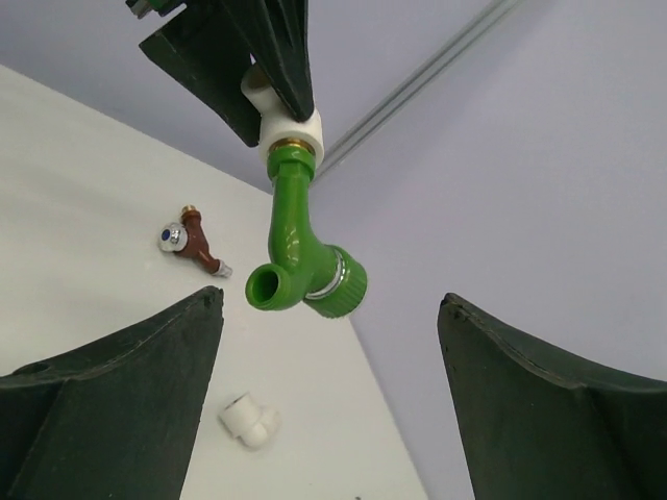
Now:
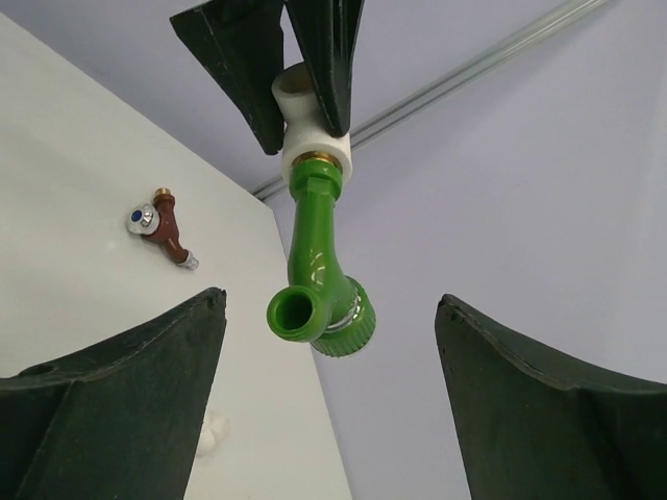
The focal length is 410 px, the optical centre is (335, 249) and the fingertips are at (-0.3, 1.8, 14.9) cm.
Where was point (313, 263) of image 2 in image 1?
[288, 239]
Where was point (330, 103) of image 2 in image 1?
[288, 92]
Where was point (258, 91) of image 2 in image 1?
[228, 92]
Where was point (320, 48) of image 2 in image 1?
[265, 46]
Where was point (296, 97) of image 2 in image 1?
[262, 91]
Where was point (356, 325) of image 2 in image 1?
[344, 287]
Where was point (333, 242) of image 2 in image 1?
[308, 218]
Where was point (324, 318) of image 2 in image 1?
[299, 287]
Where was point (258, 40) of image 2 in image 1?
[221, 46]
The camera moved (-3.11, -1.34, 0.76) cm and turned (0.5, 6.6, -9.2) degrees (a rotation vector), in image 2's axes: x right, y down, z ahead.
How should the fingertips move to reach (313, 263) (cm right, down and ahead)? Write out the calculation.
Same point in image 1: (288, 239)
Lens distortion: small
With the camera's turn undone = (288, 239) rotated by (-0.5, -6.6, 9.2) degrees = (241, 231)
Disparity in x = 241 - 313 = -72 px
Pixels from centre = 241 - 335 = -94 px
Depth = (focal length × move right - pixels from centre × move ahead) / disparity = (410 × (-3.11) - (-94) × 0.76) / (-72) = (-1275.1 - (-71.44)) / (-72) = -1203.66 / (-72) = 16.7 cm
Right of the camera = (x - centre x) × depth / focal length = (313 - 335) × 16.7 / 410 = -0.9 cm
Down from the camera = (y - centre y) × depth / focal length = (263 - 249) × 16.7 / 410 = 0.6 cm
From the fingertips = (right, down, depth) - fingertips = (-0.9, 0.6, 16.7) - (-0.3, 1.8, 14.9) = (-0.6, -1.2, 1.8) cm
Is that point where the fingertips would close? no
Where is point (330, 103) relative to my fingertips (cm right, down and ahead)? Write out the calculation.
Same point in image 1: (288, 92)
Lens distortion: small
With the camera's turn undone = (288, 92) rotated by (-0.5, -6.6, 9.2) degrees = (266, 84)
Disparity in x = 266 - 330 = -64 px
Pixels from centre = 266 - 335 = -69 px
Depth = (focal length × move right - pixels from centre × move ahead) / disparity = (410 × (-3.11) - (-69) × 0.76) / (-64) = (-1275.1 - (-52.44)) / (-64) = -1222.66 / (-64) = 19.1 cm
Right of the camera = (x - centre x) × depth / focal length = (330 - 335) × 19.1 / 410 = -0.2 cm
Down from the camera = (y - centre y) × depth / focal length = (103 - 249) × 19.1 / 410 = -6.8 cm
From the fingertips = (right, down, depth) - fingertips = (-0.2, -6.8, 19.1) - (-0.3, 1.8, 14.9) = (0.1, -8.6, 4.2) cm
Is that point where the fingertips would close? no
